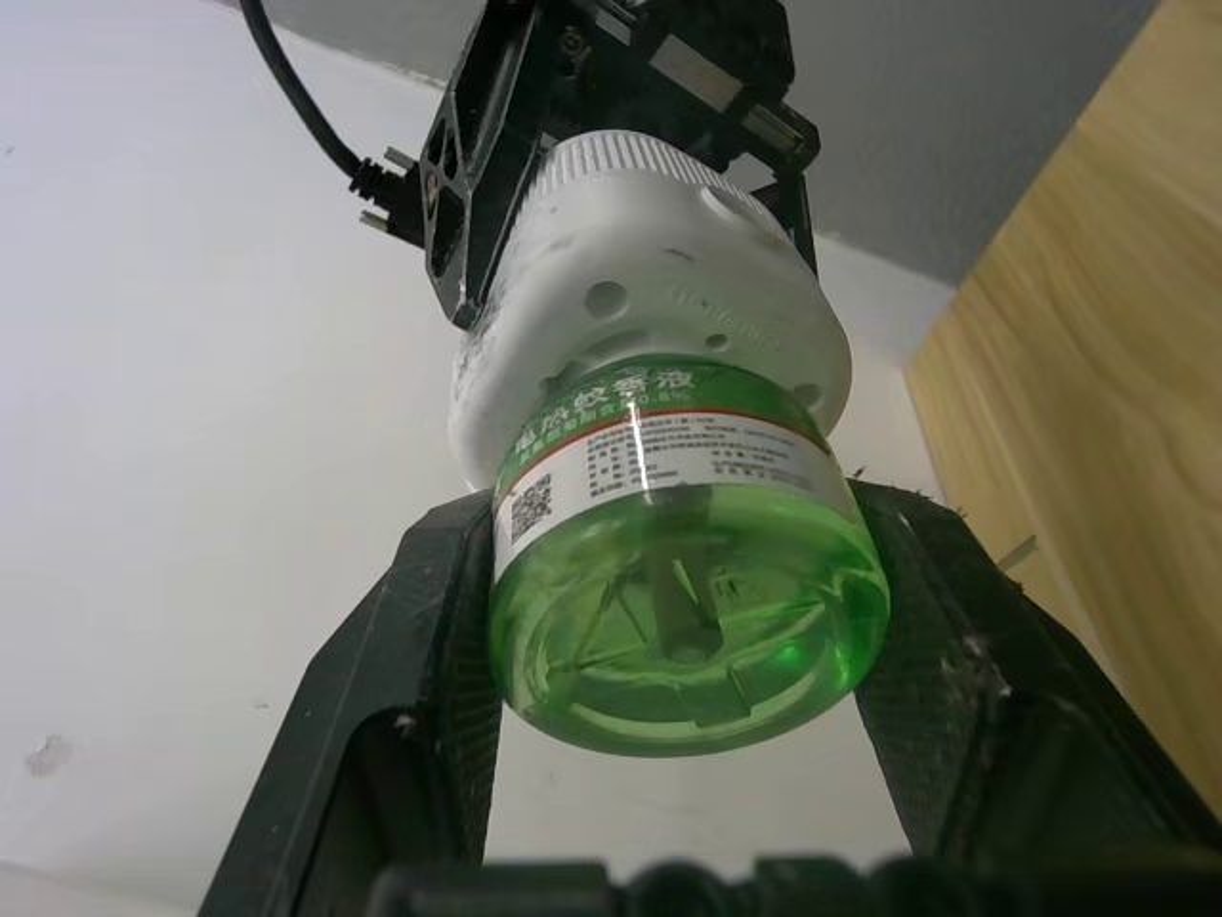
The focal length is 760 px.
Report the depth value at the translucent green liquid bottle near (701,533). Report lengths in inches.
2.8

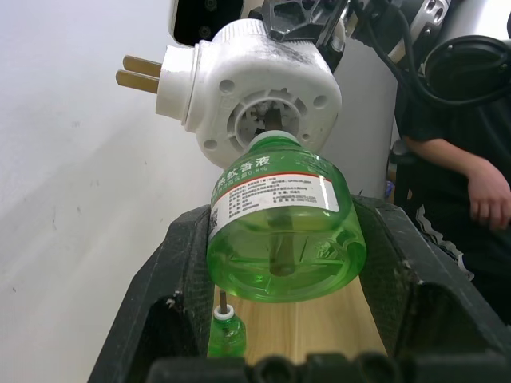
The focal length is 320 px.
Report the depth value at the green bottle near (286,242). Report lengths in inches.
3.0

